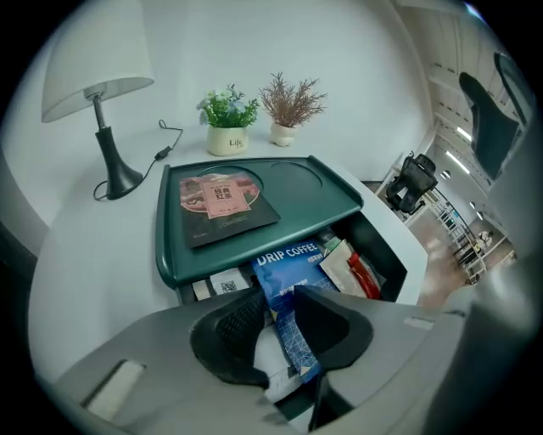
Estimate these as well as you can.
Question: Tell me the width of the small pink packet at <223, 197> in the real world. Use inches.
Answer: Somewhere near 1.4 in.

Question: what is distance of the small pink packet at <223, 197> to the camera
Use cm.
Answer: Somewhere near 11.6 cm.

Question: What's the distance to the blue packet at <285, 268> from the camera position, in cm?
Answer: Around 11.8 cm.

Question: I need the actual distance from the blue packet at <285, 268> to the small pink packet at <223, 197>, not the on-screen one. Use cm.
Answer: My estimate is 9.0 cm.

